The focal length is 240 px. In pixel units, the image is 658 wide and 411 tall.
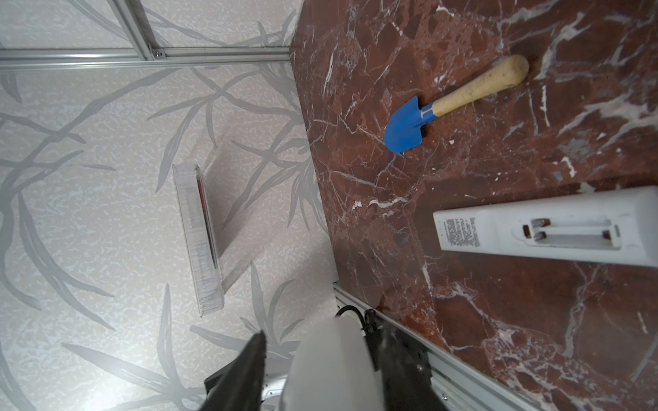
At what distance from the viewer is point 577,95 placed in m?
0.192

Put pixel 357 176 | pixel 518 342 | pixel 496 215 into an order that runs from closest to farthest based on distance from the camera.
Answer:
pixel 496 215
pixel 518 342
pixel 357 176

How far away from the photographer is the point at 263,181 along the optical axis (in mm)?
746

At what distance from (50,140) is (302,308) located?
31.03 inches

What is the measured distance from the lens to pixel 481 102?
25.7cm

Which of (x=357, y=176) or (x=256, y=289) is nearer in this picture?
(x=357, y=176)

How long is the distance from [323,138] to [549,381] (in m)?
0.566

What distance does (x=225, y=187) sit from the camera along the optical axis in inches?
27.74

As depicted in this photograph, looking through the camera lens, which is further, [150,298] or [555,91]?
[150,298]

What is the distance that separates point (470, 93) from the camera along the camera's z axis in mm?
244

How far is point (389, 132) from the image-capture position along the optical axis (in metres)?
0.389

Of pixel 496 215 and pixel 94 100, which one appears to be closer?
pixel 496 215

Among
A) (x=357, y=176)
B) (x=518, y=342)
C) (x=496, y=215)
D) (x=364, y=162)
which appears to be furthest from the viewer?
(x=357, y=176)

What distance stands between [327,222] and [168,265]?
0.461m

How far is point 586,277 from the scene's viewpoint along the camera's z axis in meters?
0.209

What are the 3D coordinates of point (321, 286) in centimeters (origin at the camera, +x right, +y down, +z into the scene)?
(-2.9, 25.4, 79.6)

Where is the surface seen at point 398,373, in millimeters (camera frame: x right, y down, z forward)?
(20, 47, 71)

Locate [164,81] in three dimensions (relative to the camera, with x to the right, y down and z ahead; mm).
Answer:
(-468, -329, 661)

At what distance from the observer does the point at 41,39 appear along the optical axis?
1.712 ft

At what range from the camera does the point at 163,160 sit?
64.9 centimetres

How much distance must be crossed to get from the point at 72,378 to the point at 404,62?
3.142 feet

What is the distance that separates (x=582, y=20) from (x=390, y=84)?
21.2cm

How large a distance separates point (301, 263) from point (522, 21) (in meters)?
0.699
